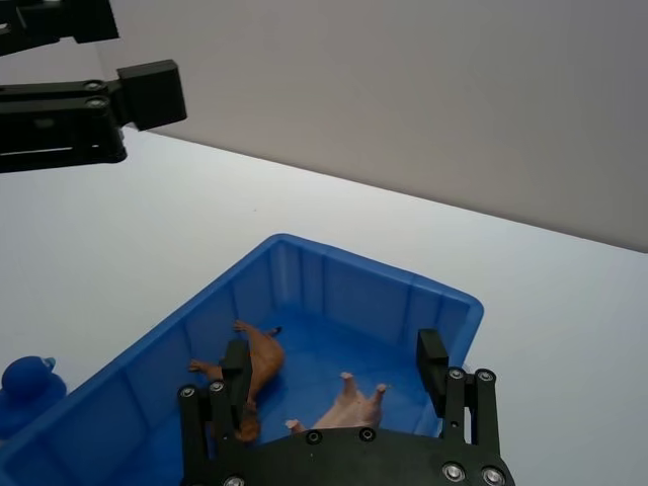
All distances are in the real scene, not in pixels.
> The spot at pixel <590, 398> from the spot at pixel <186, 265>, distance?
About 38.7 cm
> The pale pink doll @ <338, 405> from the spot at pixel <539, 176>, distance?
About 37.4 cm
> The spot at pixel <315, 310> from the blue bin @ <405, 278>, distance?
About 9.9 cm
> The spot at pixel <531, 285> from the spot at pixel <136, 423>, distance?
About 36.9 cm
